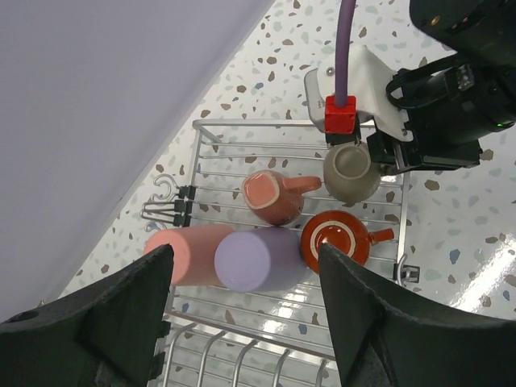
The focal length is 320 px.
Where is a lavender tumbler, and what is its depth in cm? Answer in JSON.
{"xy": [260, 260], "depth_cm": 30.3}
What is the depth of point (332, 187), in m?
0.349
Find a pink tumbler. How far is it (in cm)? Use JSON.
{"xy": [194, 243], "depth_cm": 34.1}
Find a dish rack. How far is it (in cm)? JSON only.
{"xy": [230, 338], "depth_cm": 26.5}
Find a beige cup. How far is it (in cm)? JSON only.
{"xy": [351, 177], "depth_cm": 33.4}
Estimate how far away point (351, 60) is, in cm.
20.4
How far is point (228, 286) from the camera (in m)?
0.309
